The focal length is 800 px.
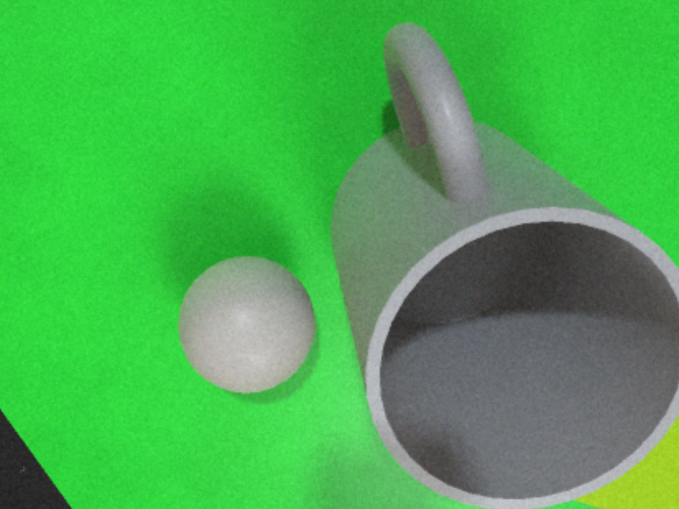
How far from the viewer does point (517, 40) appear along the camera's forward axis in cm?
25.1

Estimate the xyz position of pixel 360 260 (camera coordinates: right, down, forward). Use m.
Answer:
(0.005, 0.001, 0.201)

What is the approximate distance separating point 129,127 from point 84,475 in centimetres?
13.0

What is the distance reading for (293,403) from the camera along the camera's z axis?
0.288m

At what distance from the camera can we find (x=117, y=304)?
0.270 metres

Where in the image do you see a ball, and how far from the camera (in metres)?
(247, 324), 0.232 metres

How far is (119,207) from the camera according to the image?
258mm

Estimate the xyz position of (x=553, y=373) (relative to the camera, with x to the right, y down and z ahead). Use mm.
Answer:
(60, 34, 228)

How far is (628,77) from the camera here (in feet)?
0.848

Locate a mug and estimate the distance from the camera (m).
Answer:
(507, 316), 0.267 m

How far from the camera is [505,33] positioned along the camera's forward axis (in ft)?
0.821

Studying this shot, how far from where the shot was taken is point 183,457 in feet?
0.959

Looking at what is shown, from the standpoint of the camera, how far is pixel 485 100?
25.7 centimetres
